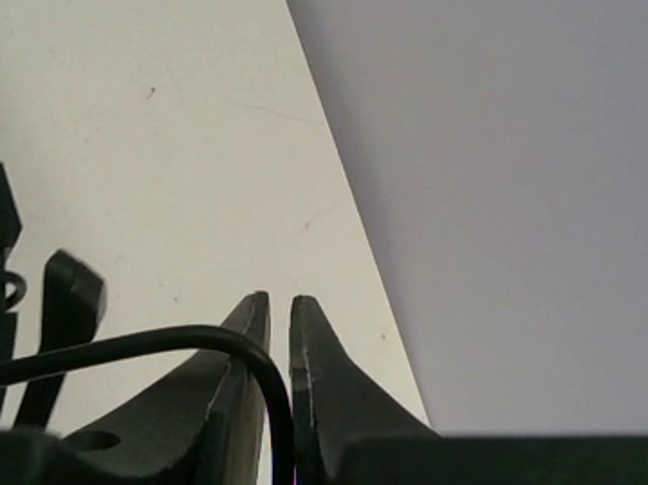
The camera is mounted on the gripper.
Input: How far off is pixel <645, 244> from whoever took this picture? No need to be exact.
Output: 51 cm
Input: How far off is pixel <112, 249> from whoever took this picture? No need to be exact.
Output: 47 cm
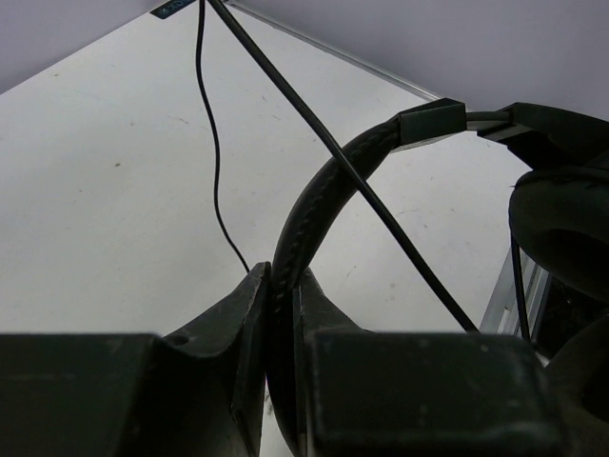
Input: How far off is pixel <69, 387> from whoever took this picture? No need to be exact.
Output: 3 cm
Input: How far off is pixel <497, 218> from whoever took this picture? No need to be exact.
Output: 50 cm
